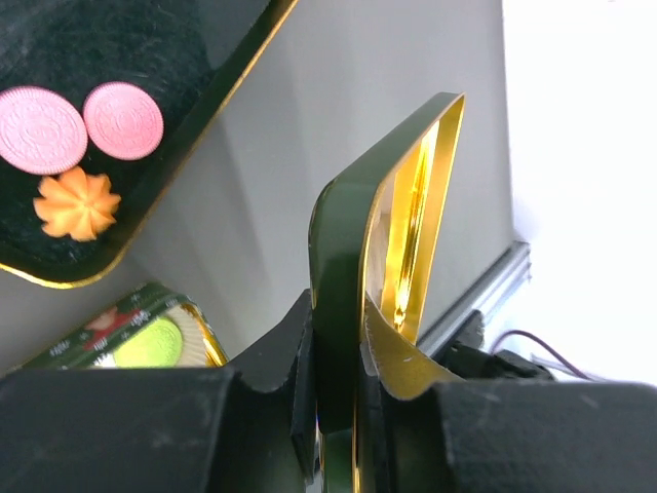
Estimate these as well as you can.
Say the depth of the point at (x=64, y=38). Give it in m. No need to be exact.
0.22
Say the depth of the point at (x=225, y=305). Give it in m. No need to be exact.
0.33
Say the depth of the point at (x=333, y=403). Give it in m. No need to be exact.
0.11
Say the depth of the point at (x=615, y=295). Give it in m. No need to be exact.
0.69
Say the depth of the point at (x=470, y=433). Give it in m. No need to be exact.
0.03
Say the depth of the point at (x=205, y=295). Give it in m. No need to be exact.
0.31
